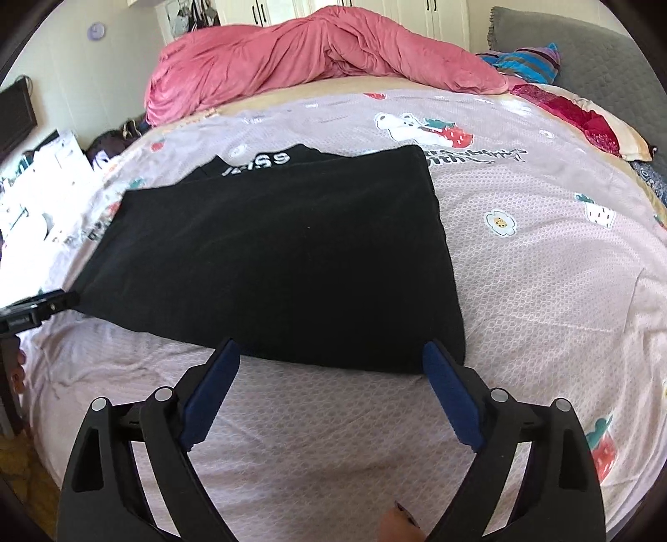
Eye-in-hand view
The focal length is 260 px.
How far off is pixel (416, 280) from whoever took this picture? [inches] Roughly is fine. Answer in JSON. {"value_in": 6}
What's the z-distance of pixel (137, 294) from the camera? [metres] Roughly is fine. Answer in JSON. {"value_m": 0.18}
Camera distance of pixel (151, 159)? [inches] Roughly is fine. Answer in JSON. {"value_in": 18}
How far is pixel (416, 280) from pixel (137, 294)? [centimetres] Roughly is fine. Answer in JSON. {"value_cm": 23}
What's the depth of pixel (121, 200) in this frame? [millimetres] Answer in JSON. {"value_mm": 286}
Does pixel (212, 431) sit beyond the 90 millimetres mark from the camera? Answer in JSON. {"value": true}
